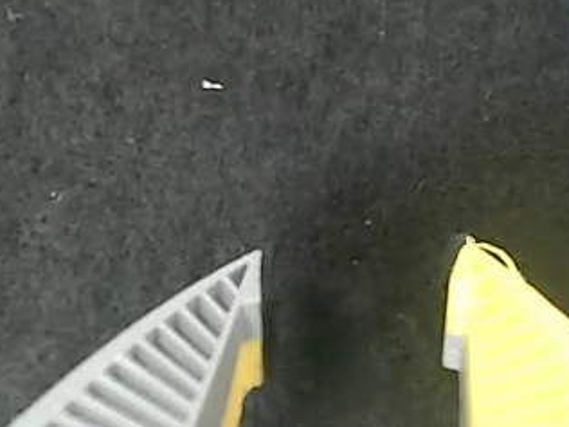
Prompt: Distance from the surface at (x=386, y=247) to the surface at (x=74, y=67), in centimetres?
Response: Roughly 5.9 cm.

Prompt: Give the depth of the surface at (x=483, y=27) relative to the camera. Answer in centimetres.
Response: Roughly 13.1 cm.

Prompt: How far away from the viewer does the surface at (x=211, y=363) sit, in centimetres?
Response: Roughly 10.6 cm.

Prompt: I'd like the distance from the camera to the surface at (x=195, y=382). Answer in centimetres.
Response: Roughly 10.2 cm.

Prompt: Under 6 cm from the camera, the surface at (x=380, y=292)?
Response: No.

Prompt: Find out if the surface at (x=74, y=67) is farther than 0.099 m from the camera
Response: Yes.

